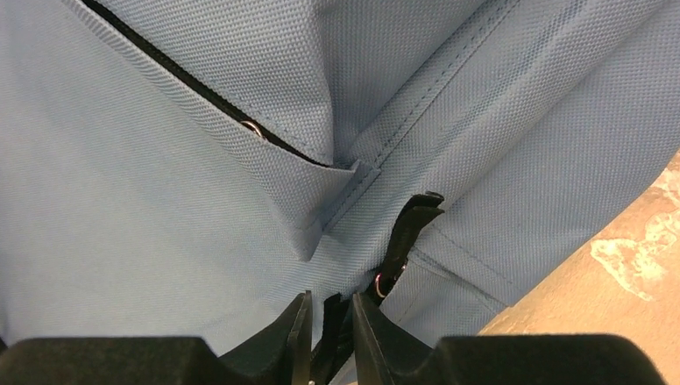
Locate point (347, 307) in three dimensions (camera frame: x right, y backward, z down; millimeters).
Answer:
(3, -146, 44)

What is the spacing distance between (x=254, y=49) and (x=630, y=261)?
0.180 meters

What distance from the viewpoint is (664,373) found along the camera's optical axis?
0.535ft

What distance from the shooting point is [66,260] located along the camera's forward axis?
0.203 m

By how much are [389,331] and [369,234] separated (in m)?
0.048

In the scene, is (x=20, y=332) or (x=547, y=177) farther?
(x=20, y=332)

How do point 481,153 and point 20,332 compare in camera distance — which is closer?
point 481,153

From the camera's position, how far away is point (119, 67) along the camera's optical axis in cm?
17.2

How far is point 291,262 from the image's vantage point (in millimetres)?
166

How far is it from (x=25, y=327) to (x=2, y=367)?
0.240 m

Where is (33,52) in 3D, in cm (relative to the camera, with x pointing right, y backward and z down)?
(-15.2, -18.8, -7.0)

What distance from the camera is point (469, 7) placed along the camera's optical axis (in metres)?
0.109

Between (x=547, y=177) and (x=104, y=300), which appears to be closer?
(x=547, y=177)

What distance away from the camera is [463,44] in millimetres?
115

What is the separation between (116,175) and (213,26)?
4.89 inches

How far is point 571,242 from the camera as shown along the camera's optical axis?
14.0 centimetres

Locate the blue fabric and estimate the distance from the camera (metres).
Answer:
(135, 164), 0.184 metres

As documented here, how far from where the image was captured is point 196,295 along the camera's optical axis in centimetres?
18.2
